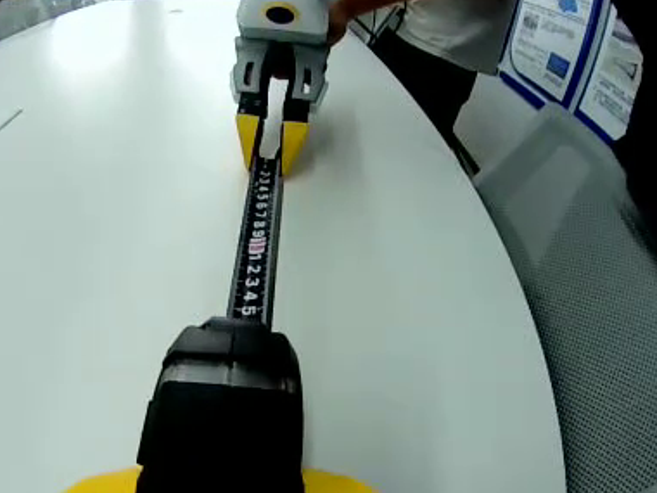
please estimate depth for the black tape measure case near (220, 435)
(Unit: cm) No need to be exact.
8 centimeters
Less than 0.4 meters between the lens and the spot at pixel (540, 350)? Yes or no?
yes
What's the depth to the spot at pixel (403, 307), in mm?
243 millimeters
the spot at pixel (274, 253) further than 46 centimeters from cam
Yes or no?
no
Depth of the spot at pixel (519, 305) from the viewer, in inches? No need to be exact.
11 inches
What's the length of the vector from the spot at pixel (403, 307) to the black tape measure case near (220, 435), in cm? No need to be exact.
18 centimeters
